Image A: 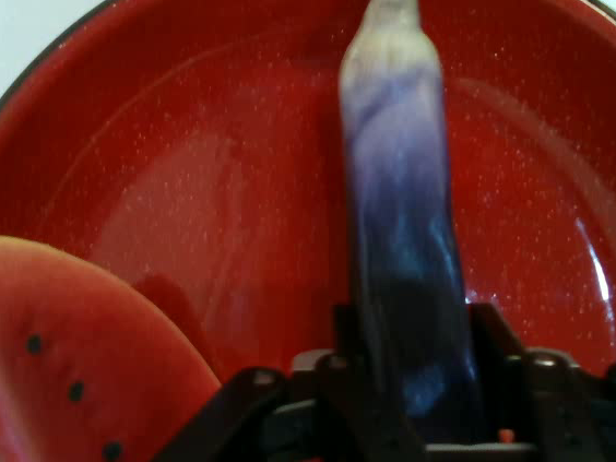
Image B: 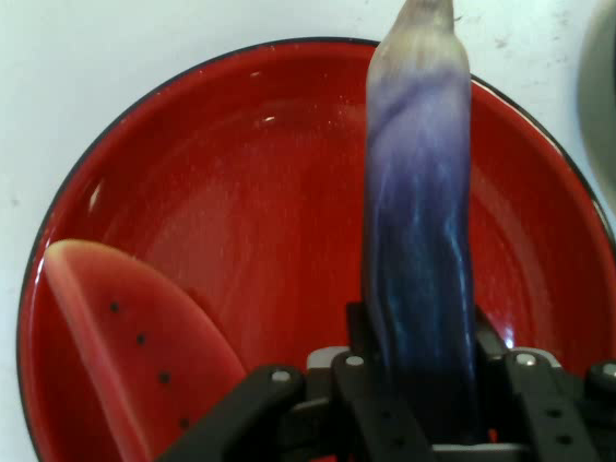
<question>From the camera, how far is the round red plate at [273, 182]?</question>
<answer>309 millimetres.</answer>
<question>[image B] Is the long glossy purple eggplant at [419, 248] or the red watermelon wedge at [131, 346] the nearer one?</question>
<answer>The long glossy purple eggplant.</answer>
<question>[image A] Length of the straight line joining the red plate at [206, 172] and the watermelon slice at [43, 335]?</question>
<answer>84 millimetres.</answer>
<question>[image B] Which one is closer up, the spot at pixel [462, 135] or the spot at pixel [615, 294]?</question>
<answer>The spot at pixel [462, 135].</answer>
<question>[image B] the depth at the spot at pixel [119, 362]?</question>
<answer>225 millimetres.</answer>
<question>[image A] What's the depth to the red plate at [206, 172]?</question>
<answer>222 millimetres.</answer>
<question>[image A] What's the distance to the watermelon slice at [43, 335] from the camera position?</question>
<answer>157 millimetres.</answer>
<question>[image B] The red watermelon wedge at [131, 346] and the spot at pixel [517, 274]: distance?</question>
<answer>164 millimetres.</answer>
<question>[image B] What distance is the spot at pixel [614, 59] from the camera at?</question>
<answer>286 millimetres.</answer>
